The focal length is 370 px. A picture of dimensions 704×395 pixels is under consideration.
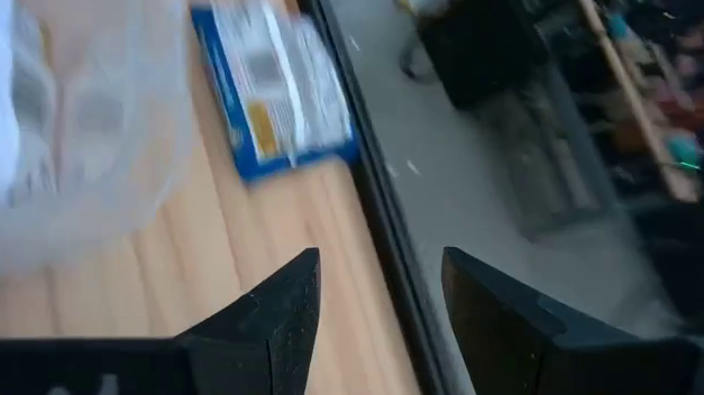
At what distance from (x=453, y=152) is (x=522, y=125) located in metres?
0.850

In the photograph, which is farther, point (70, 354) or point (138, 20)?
point (138, 20)

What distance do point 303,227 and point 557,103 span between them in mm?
2442

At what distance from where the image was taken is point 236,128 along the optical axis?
262 millimetres

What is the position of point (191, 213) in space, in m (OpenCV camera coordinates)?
(-0.105, 0.011, 0.238)

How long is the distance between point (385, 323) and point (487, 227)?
79.57 inches

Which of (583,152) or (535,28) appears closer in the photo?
(535,28)

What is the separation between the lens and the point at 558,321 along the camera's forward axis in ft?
0.207

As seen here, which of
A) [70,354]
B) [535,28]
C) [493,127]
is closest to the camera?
[70,354]

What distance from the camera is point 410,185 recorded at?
184.0 cm

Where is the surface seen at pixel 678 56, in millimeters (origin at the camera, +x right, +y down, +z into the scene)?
(1936, -834, 2141)

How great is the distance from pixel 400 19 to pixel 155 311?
98.34 inches

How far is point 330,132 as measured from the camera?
306 mm

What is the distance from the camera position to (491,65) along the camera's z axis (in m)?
2.077

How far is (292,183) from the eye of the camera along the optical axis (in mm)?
299

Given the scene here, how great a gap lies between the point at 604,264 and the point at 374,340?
340.2 centimetres

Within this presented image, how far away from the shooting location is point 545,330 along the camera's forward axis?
0.199ft

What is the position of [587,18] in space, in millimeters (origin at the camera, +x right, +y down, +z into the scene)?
(1313, -997, 2007)

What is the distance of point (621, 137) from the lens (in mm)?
2186

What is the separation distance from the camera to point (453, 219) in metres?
1.981

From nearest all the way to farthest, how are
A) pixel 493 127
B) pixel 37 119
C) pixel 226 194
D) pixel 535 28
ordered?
1. pixel 37 119
2. pixel 226 194
3. pixel 535 28
4. pixel 493 127

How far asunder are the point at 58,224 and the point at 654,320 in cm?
386.8
